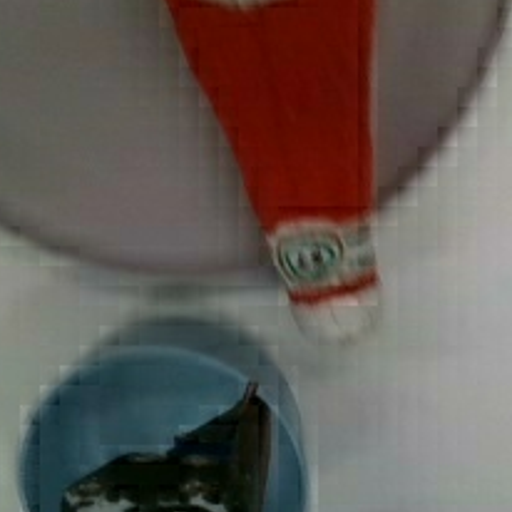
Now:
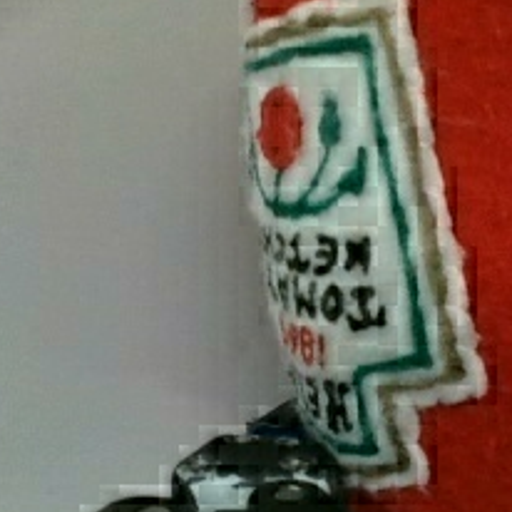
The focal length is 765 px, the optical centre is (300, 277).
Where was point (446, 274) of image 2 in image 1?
out of view
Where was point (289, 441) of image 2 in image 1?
on the gripper
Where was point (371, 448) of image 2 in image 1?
moved
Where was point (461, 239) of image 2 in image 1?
out of view
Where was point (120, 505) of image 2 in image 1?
on the gripper
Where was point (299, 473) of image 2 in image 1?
on the gripper
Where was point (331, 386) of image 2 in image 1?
moved
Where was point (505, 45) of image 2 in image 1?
out of view
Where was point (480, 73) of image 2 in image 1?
out of view
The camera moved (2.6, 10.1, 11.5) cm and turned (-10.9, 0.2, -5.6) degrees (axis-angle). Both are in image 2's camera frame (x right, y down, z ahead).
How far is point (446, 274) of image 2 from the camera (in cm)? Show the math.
In image 1: out of view, so can't triangulate
Estimated depth ≈ 10.7 cm
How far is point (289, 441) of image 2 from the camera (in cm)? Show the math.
In image 1: it moves with the camera, so can't triangulate
Estimated depth ≈ 12.8 cm
